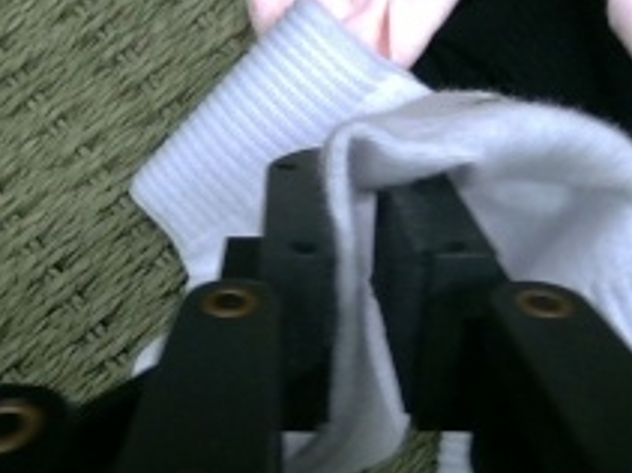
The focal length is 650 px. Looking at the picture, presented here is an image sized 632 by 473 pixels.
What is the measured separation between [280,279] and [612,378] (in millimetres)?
39

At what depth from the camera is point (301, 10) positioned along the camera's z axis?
0.16 m

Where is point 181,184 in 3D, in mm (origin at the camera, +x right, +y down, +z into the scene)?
(-35, -14, 167)

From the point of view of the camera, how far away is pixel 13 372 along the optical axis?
0.604 ft

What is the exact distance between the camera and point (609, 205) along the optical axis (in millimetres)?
121

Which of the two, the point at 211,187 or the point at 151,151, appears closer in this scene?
the point at 211,187

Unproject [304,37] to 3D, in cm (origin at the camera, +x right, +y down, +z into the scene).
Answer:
(-0.3, -4.8, 15.6)

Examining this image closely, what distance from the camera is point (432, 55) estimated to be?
179 mm

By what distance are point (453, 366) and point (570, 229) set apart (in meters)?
0.06

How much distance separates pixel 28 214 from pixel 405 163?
128mm

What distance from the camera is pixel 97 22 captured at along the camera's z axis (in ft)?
0.62

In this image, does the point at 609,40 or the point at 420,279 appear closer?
the point at 420,279

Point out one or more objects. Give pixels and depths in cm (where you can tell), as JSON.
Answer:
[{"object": "white sock", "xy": [555, 193]}, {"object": "black sock", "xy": [525, 43], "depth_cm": 17.6}]

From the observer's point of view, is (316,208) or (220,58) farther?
(220,58)

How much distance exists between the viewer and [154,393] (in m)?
0.06

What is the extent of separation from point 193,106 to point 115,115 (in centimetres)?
2.3

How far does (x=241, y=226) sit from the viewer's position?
0.541 ft

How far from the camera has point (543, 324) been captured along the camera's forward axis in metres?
0.07
